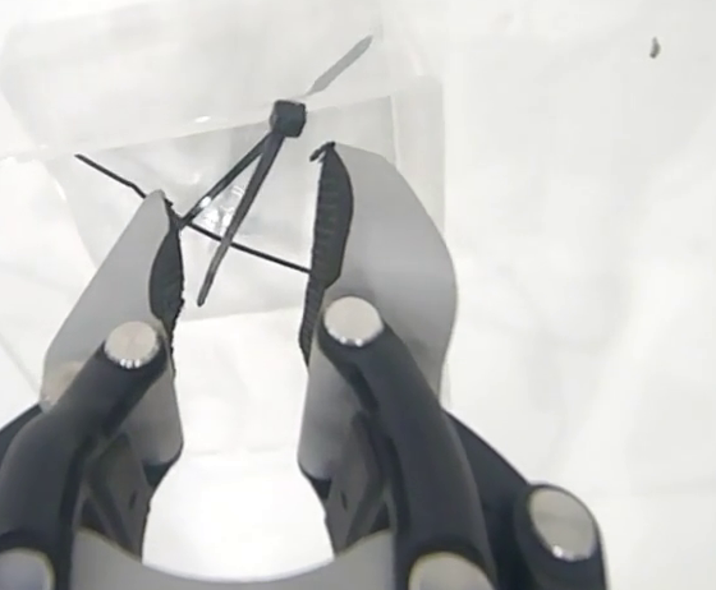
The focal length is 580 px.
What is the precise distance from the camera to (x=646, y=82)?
0.410 feet

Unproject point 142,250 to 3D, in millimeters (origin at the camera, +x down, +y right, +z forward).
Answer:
(-9, -40, 101)

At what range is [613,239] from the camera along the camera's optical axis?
0.519ft

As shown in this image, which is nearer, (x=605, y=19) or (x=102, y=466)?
(x=102, y=466)

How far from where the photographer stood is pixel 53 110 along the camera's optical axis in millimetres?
117

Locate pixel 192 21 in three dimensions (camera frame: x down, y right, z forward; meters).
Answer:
(-0.057, -0.034, 0.106)

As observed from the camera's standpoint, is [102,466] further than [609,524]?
No

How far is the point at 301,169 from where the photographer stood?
135mm

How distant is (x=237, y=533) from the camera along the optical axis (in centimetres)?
28.2

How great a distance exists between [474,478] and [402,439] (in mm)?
14

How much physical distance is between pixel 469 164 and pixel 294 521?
197 millimetres

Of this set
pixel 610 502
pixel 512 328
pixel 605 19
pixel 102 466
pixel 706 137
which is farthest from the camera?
pixel 610 502

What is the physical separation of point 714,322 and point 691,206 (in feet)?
0.16

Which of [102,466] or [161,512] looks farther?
[161,512]

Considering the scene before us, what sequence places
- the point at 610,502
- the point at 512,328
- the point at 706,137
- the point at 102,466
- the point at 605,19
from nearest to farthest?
the point at 102,466 → the point at 605,19 → the point at 706,137 → the point at 512,328 → the point at 610,502

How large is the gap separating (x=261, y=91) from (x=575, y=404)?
0.507 ft

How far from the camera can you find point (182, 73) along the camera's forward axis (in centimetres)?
11.4

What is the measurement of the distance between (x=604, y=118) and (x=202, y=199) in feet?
0.32

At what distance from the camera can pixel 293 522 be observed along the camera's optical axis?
0.28 meters

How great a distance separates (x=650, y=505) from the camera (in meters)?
0.27

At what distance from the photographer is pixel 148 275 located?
96 millimetres

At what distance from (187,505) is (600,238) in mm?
203

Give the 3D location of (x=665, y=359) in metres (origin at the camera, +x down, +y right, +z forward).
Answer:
(0.017, 0.092, 0.197)
